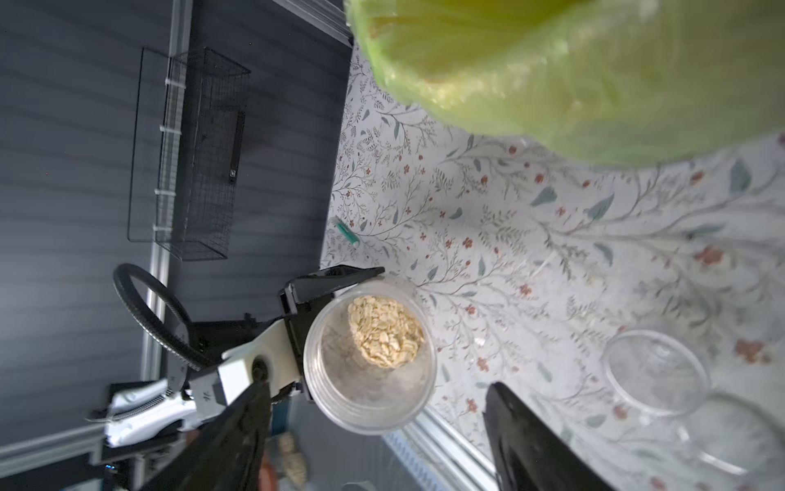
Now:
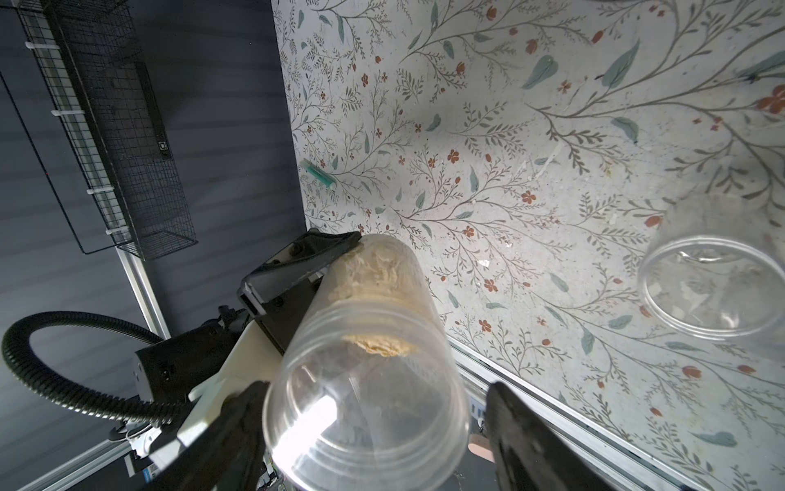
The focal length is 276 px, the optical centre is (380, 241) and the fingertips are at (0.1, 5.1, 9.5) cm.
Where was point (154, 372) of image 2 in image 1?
[194, 341]
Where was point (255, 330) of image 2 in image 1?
[281, 327]
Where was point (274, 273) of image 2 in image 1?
[312, 282]
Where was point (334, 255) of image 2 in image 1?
[361, 278]
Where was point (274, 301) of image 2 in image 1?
[305, 305]
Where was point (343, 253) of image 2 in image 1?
[368, 278]
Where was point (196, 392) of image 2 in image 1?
[228, 353]
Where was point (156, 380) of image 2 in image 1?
[195, 346]
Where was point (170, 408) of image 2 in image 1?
[206, 360]
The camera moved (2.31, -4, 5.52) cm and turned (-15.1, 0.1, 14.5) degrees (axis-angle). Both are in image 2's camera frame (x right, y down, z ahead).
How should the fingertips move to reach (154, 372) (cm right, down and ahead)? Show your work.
Same point in image 1: (194, 341)
Lens distortion: small
With the camera's turn undone = (194, 341) rotated by (15.1, -0.1, -14.5) degrees = (227, 304)
Disparity in x = 227 - 154 = 73 px
Pixels from centre = 227 - 380 = -153 px
Depth = (focal length * move right - pixels from centre * move ahead) / disparity = (276 * 2.31 - (-153) * 5.52) / 73 = (637.56 - (-844.56)) / 73 = 1482.12 / 73 = 20.3 cm
Right of the camera: about -16.6 cm
Down from the camera: about 9.1 cm
Offset = (right, down, depth) - fingertips = (-16.6, 9.1, 20.3) - (0.1, 5.1, 9.5) = (-16.7, 4.0, 10.8) cm
Between the fingers? no
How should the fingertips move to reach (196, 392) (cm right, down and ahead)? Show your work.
Same point in image 1: (228, 353)
Lens distortion: small
With the camera's turn undone = (228, 353) rotated by (15.1, -0.1, -14.5) degrees = (261, 306)
Disparity in y = 306 - 392 = -86 px
Pixels from centre = 306 - 241 = 65 px
Depth = (focal length * move down - pixels from centre * move ahead) / disparity = (276 * (-4) - 65 * 5.52) / (-86) = (-1104 - 358.8) / (-86) = -1462.8 / (-86) = 17.0 cm
Right of the camera: about -11.3 cm
Down from the camera: about 8.7 cm
Offset = (right, down, depth) - fingertips = (-11.3, 8.7, 17.0) - (0.1, 5.1, 9.5) = (-11.4, 3.6, 7.5) cm
Between the fingers? no
